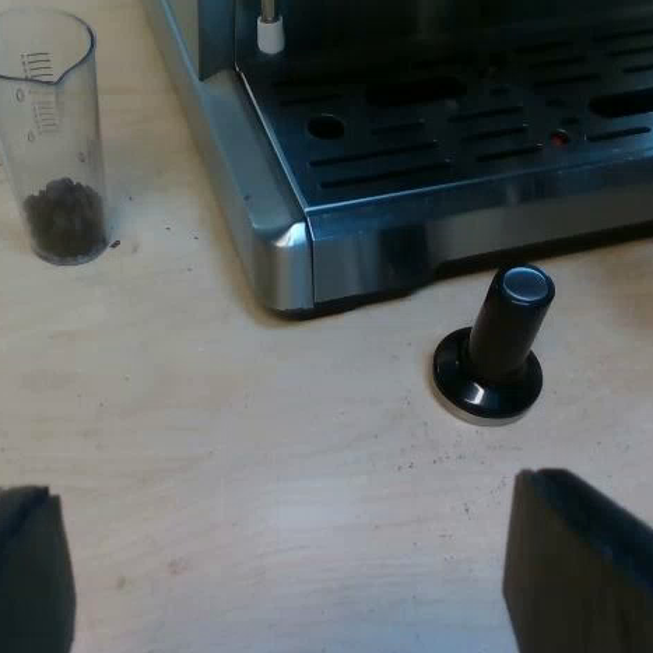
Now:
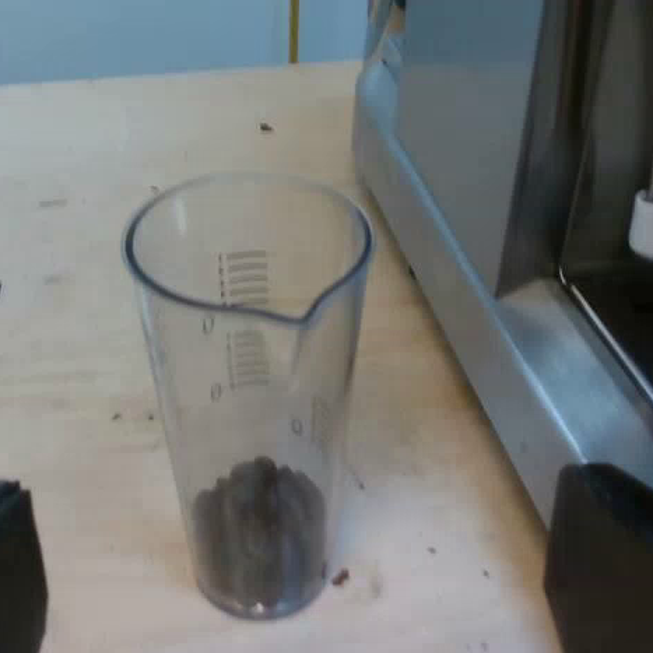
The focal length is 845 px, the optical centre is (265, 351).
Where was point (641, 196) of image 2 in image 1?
[259, 19]
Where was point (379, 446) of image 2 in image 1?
[143, 177]
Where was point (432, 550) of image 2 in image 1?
[168, 228]
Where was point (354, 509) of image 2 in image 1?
[125, 211]
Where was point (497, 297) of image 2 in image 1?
[201, 79]
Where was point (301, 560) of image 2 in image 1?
[87, 228]
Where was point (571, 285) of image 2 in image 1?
[240, 72]
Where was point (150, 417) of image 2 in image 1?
out of view
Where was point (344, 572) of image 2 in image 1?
[117, 241]
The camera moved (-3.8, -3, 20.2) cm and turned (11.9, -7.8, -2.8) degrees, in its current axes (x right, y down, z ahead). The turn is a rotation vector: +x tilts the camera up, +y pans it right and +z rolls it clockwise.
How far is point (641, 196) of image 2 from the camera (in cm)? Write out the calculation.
Same point in image 1: (259, 19)
Lens distortion: small
Without the rotation = (259, 19) rotated by (-11.9, 7.8, 2.8) degrees = (383, 210)
Parallax in x = 383 - 641 = -258 px
Pixels from centre = 383 - 265 = 118 px
Depth = (focal length · move right - pixels from centre · move ahead) / parallax = (845 · (-3.8) - 118 · 20.2) / (-258) = (-3211 - 2383.6) / (-258) = -5594.6 / (-258) = 21.7 cm
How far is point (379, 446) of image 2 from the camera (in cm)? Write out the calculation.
Same point in image 1: (143, 177)
Lens distortion: small
Without the rotation = (143, 177) rotated by (-11.9, 7.8, 2.8) degrees = (265, 353)
Parallax in x = 265 - 379 = -114 px
Pixels from centre = 265 - 265 = 0 px
Depth = (focal length · move right - pixels from centre · move ahead) / parallax = (845 · (-3.8) - 0 · 20.2) / (-114) = (-3211 - 0) / (-114) = -3211 / (-114) = 28.2 cm
